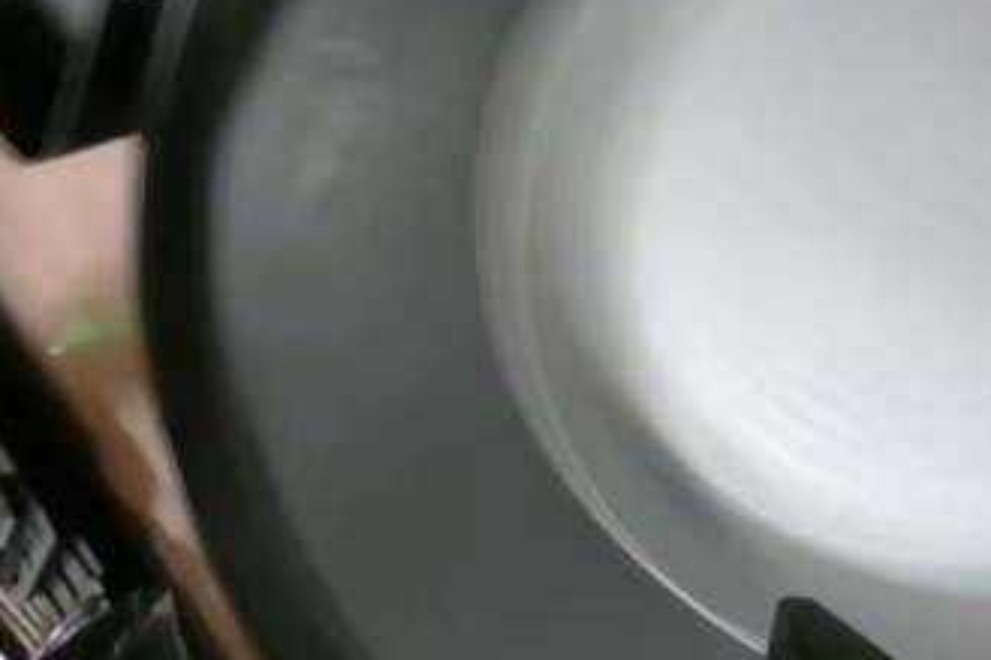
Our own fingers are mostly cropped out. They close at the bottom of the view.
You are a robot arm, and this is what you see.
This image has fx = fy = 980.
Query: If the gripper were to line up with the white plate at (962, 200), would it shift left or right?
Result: Right
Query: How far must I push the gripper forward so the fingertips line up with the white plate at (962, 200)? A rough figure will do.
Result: Approximately 12 centimeters
